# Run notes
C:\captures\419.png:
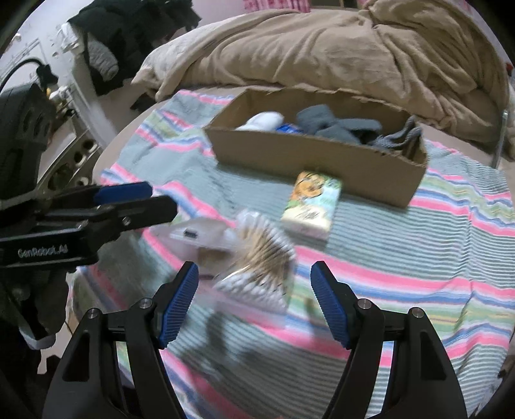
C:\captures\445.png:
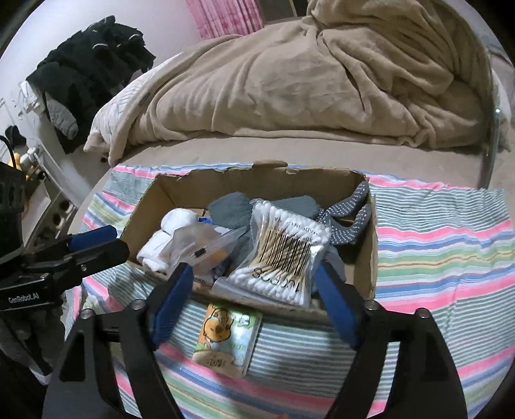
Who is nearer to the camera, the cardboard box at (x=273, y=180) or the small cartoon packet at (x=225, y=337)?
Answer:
small cartoon packet
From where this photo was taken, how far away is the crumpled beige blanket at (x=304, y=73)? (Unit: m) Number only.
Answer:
0.295
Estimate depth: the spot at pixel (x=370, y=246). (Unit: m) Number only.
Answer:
0.117
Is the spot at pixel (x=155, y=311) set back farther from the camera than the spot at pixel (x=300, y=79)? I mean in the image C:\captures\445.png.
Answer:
No
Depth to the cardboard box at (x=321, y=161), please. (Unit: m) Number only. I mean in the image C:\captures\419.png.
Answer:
0.185
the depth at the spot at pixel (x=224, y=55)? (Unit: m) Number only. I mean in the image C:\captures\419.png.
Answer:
0.455
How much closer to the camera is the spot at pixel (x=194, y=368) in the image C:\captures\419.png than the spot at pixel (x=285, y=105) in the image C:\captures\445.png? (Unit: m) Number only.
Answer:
0.215
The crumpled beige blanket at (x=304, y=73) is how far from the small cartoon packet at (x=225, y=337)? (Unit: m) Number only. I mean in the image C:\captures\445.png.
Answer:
0.409
